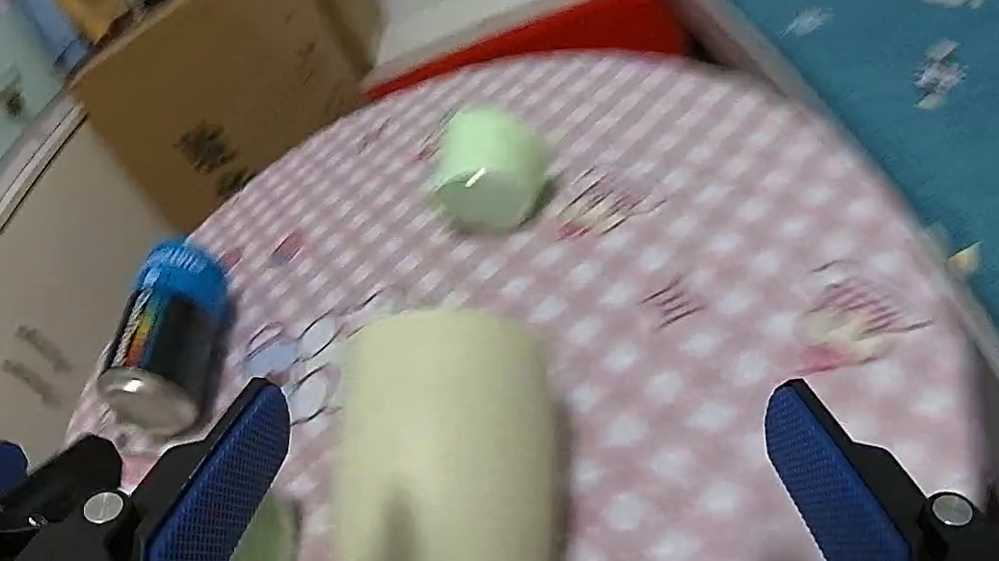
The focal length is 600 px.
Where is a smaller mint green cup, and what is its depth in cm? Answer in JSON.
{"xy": [494, 163], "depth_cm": 30.1}
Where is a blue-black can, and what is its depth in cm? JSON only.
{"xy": [156, 372], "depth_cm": 27.5}
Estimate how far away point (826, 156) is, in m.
0.280
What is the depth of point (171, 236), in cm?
116.7
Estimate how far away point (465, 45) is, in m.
1.380
